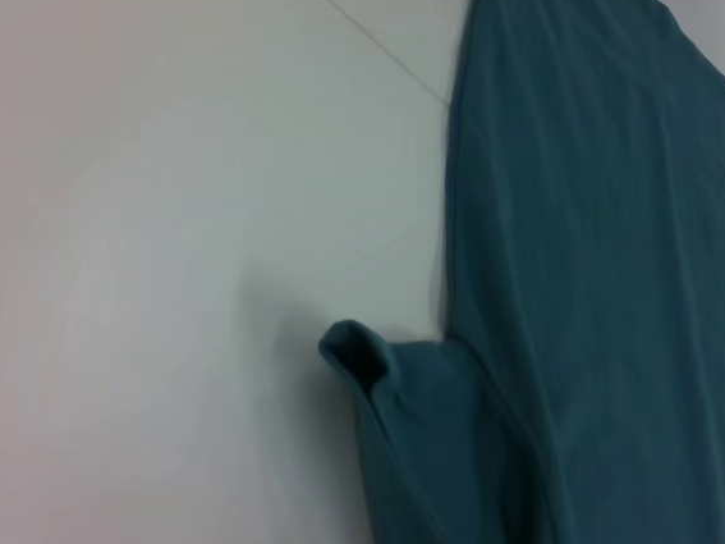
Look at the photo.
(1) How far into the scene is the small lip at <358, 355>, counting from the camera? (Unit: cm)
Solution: 24.0 cm.
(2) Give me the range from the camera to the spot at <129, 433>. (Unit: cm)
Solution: 17.9 cm.
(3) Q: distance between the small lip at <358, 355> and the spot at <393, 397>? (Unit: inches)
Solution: 0.7 in.
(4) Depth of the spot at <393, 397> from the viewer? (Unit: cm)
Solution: 24.0 cm.
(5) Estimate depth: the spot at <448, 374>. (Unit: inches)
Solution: 10.3 in.
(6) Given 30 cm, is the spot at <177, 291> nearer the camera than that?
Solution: Yes.
